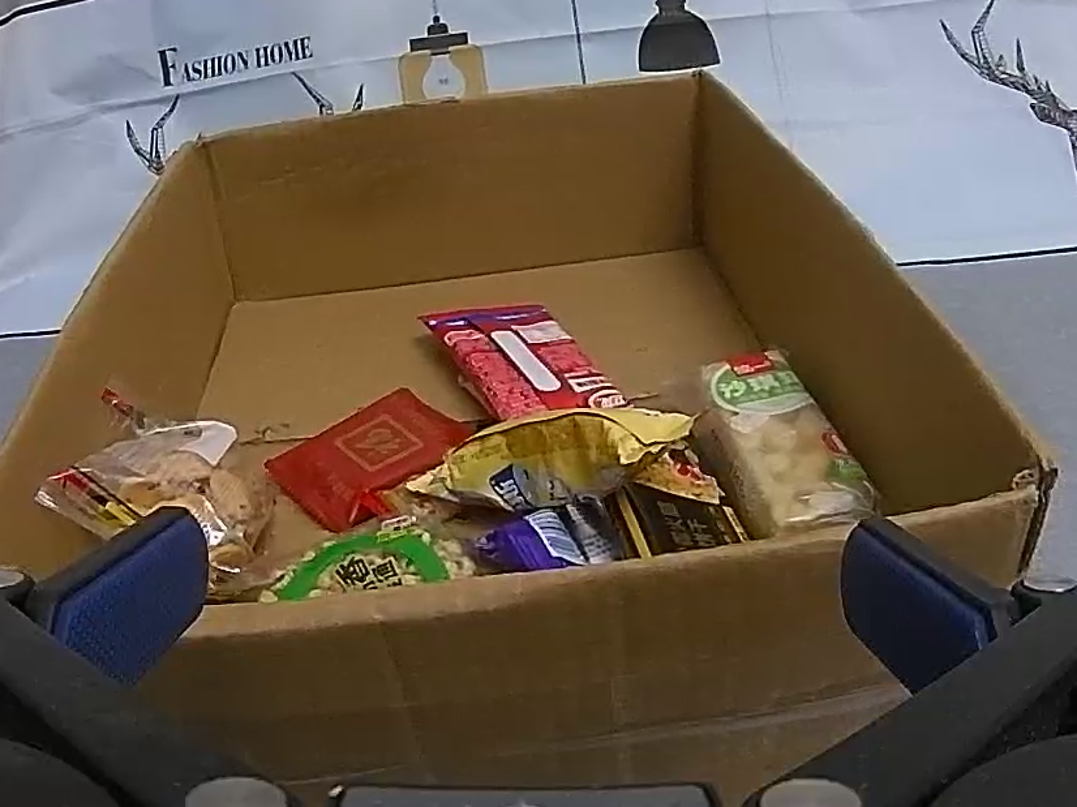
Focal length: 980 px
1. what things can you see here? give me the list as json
["open cardboard box", "clear bag of brown snacks", "flat red packet", "pink and red packet", "yellow packet", "purple packet", "black and gold package", "clear pack with a green label and pale contents", "clear pack with a green ring label", "blue gripper pads", "white backdrop with lamp and antler prints"]
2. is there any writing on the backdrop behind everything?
yes, it says "fashion home".
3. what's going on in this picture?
a gripper with two blue pads is positioned at an open cardboard box with a bunch of packaged snacks inside, in front of a printed white backdrop.
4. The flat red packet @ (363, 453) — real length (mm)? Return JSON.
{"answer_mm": 78}
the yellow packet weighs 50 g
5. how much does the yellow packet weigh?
50 g
